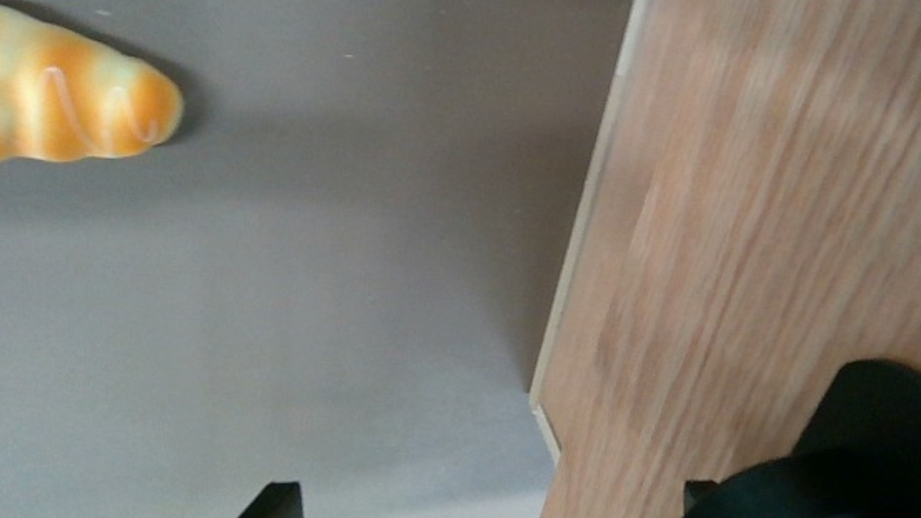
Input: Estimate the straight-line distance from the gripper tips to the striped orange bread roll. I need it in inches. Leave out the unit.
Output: 8.6
